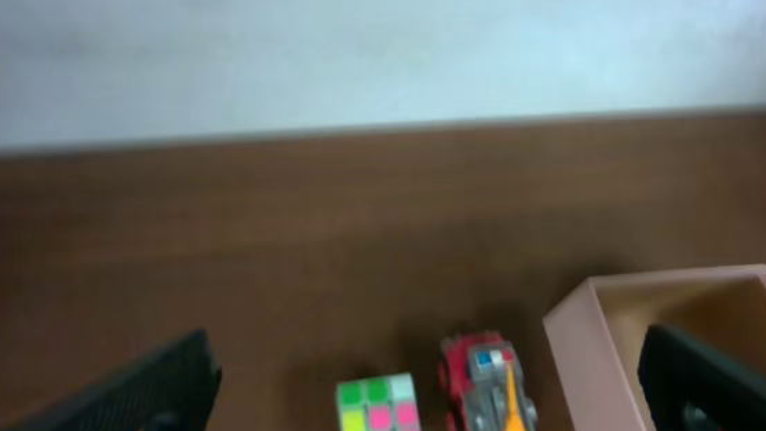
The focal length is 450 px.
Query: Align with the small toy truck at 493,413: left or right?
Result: right
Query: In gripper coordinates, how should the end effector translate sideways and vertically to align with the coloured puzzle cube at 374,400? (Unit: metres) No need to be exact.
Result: left by 0.04 m, then down by 0.21 m
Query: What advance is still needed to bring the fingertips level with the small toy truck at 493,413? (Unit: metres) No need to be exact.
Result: 0.15 m
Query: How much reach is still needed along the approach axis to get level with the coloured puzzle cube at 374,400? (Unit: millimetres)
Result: 158 mm
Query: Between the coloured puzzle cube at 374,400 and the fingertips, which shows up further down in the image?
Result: the coloured puzzle cube at 374,400
